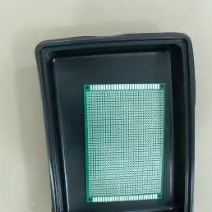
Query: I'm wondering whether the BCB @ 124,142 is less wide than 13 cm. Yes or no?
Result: yes
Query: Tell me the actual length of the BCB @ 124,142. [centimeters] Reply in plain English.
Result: About 11.9 cm, I think.
